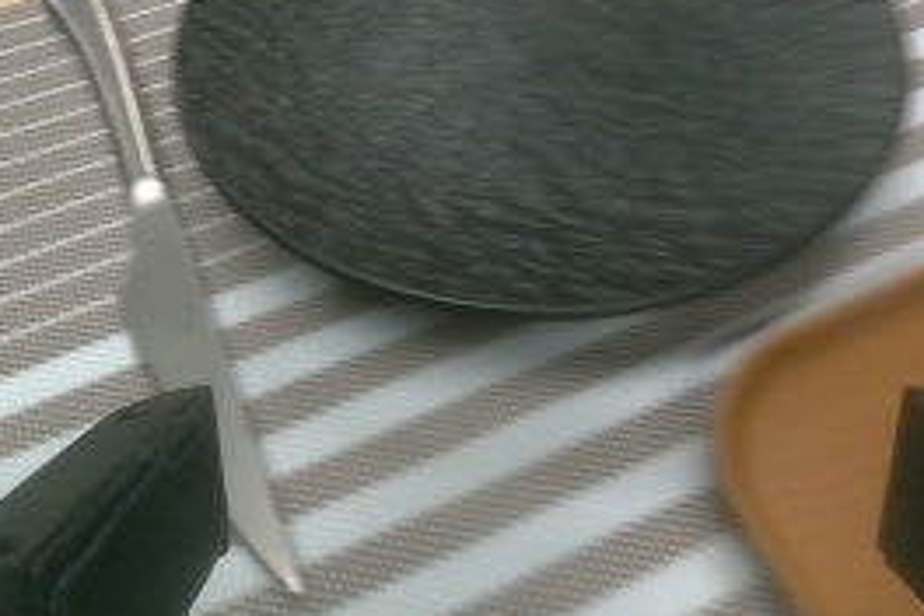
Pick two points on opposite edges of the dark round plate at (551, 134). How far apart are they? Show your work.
Actual span: about 18.5 cm
Edges: (190, 133), (894, 133)
Span in pixels = 894 - 190 = 704 px
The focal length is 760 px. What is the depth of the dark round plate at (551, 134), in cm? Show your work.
Depth = focal length * actual span / span in pixels = 760 * 18.5 / 704 = 20.0 cm
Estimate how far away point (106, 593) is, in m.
0.067
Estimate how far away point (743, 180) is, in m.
0.201
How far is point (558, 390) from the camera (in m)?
0.187
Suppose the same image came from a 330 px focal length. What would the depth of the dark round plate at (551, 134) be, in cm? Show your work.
Depth = focal length * actual span / span in pixels = 330 * 18.5 / 704 = 8.7 cm
